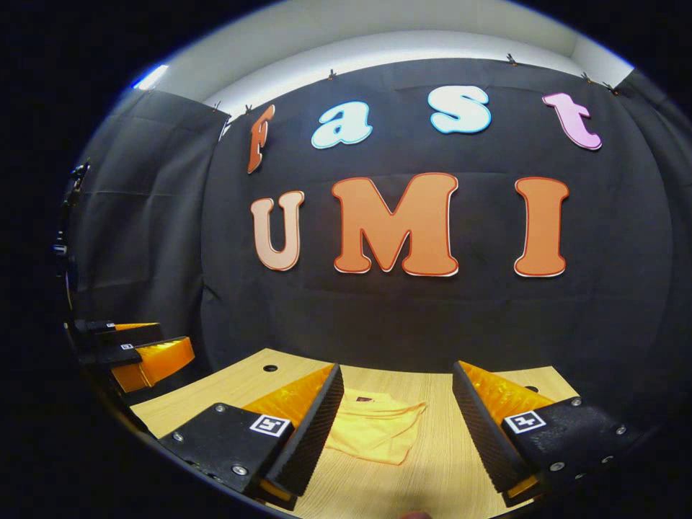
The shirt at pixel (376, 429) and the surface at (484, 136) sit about 86.5 centimetres from each other.
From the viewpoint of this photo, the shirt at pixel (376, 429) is 35.8 centimetres away.
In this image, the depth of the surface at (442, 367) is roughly 58.5 centimetres.
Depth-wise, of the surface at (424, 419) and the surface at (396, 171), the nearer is the surface at (424, 419).
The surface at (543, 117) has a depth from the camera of 36.6 centimetres.
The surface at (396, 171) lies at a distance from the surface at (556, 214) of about 46.0 centimetres.
